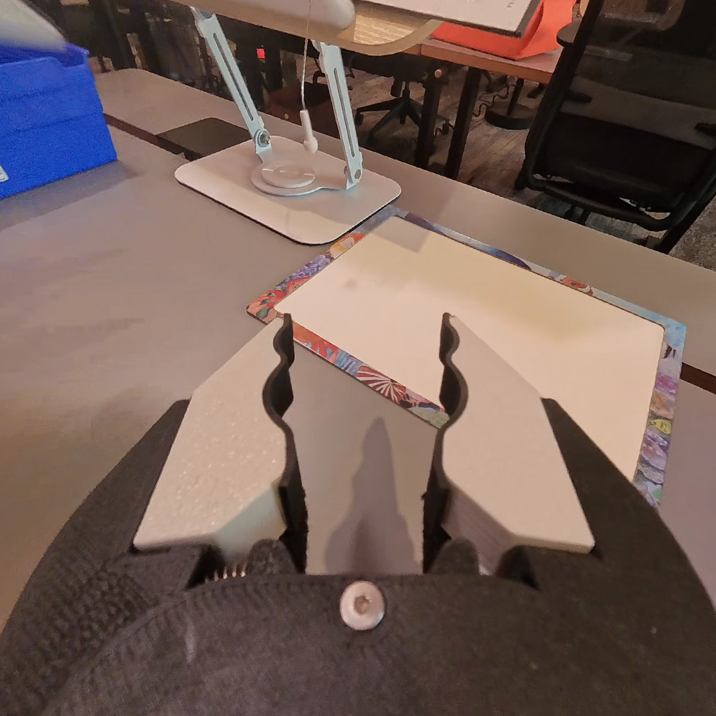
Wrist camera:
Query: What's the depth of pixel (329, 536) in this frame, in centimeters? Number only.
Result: 19.4
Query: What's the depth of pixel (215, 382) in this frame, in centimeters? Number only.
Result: 9.6
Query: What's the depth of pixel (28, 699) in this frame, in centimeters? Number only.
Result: 4.6
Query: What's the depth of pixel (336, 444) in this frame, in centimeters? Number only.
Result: 22.6
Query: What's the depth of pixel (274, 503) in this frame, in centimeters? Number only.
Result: 7.0
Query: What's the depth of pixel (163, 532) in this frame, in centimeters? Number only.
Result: 6.3
